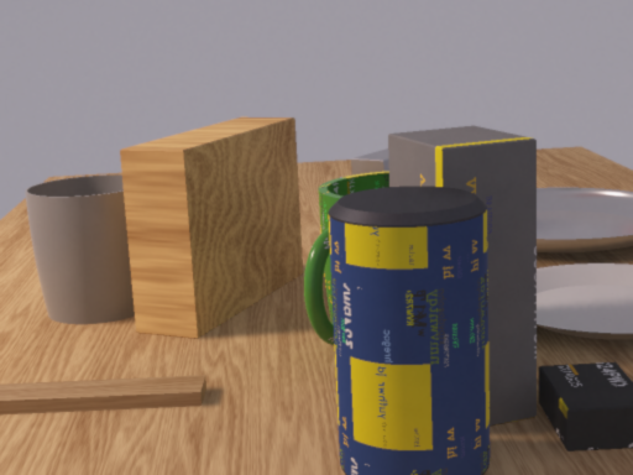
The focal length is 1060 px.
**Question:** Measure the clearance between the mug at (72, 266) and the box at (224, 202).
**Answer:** approx. 1.5 centimetres

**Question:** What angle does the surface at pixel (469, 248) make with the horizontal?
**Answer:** approx. 90 deg

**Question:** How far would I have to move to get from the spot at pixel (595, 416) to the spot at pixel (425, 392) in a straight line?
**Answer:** approx. 9.5 centimetres

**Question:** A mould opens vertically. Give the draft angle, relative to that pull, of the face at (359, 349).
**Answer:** approx. 0 deg

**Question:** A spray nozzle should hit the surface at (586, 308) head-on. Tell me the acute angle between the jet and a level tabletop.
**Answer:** approx. 90 deg

